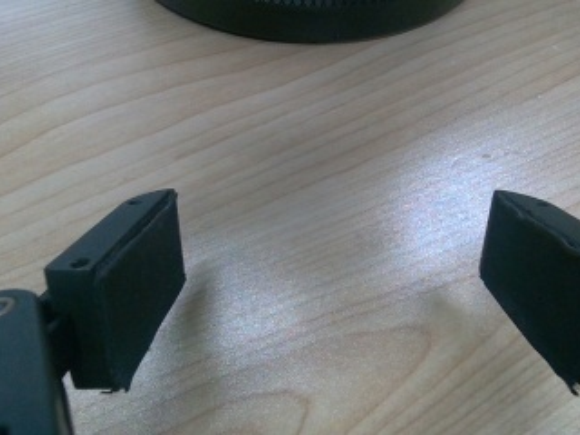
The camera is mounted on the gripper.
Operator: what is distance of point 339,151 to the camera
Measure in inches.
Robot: Depth: 5 in.
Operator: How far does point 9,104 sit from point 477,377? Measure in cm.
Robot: About 18 cm apart.
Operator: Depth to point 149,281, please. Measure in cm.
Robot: The depth is 8 cm.
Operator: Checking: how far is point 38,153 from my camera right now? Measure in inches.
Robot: About 5 in.
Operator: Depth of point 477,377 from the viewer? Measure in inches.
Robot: Estimated at 4 in.
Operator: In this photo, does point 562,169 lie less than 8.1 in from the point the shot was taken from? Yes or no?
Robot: Yes.
